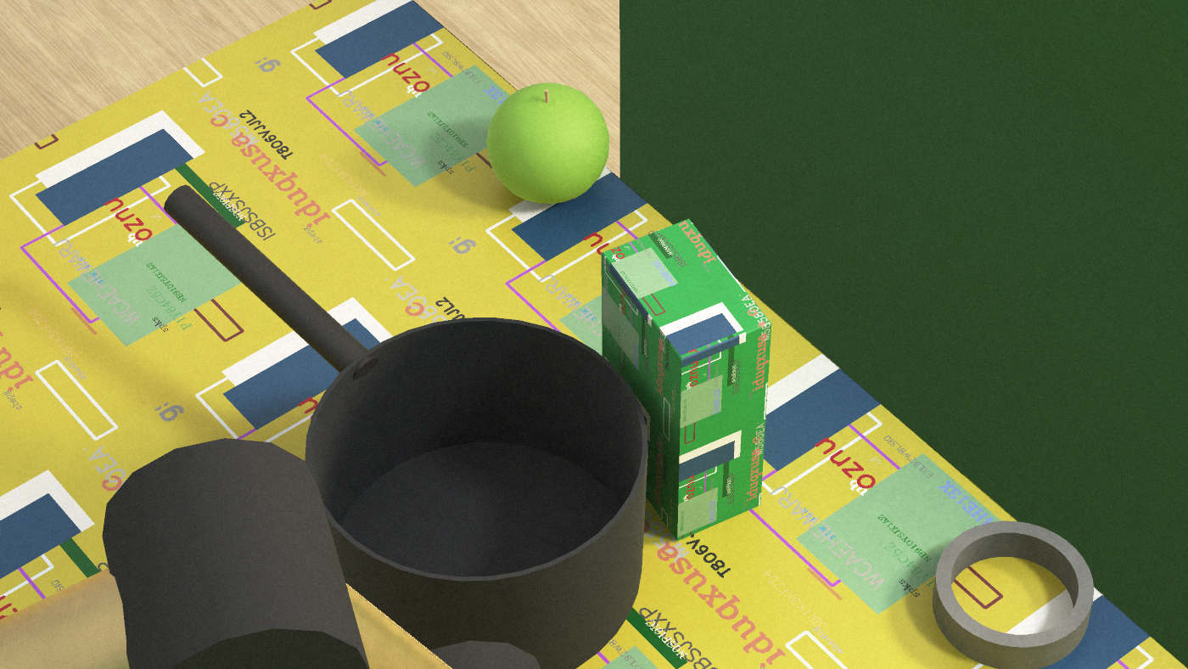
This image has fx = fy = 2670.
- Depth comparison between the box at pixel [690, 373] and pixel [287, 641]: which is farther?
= box at pixel [690, 373]
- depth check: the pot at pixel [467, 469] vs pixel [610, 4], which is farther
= pixel [610, 4]
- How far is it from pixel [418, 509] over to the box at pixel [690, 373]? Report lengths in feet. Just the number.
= 0.7
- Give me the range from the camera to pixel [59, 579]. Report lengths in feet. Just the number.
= 5.4
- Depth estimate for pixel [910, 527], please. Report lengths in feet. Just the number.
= 5.4
